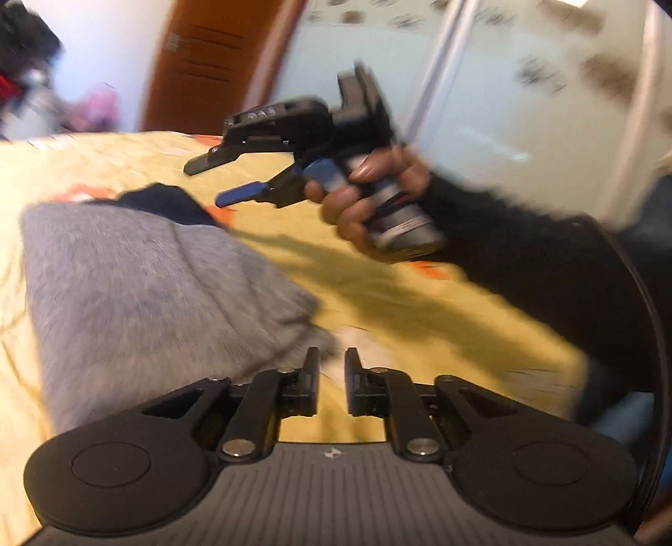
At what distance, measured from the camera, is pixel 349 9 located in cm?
94.3

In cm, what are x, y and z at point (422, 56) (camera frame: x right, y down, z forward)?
(30.4, -74.4, 82.4)

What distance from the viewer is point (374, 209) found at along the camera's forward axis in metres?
0.261

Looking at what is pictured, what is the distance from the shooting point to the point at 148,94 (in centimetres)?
169.9

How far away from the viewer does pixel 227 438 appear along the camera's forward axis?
6.2 cm

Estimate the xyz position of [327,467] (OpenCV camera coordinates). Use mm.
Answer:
(-1, 37, 54)

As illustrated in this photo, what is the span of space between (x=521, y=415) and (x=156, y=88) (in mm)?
2540

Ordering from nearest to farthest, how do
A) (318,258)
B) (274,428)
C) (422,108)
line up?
(274,428), (318,258), (422,108)

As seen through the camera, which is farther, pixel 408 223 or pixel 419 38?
pixel 419 38

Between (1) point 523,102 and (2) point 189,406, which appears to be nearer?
(2) point 189,406

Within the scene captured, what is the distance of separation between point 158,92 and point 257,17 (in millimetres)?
1001

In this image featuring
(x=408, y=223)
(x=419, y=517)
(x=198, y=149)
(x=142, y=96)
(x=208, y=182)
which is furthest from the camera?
(x=142, y=96)

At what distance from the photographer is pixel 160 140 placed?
1.958 feet

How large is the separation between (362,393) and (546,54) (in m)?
1.018

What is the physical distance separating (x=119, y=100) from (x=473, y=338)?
246.9cm

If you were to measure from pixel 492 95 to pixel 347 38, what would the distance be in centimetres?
65.5

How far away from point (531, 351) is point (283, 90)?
4.767 feet

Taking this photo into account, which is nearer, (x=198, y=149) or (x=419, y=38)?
(x=198, y=149)

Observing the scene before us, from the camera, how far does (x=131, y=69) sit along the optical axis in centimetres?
149.7

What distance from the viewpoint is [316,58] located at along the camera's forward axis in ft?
3.695

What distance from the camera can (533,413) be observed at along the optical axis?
6.2 centimetres

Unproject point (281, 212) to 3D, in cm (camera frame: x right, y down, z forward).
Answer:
(-7.4, -10.1, 46.3)

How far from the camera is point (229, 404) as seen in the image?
85 mm
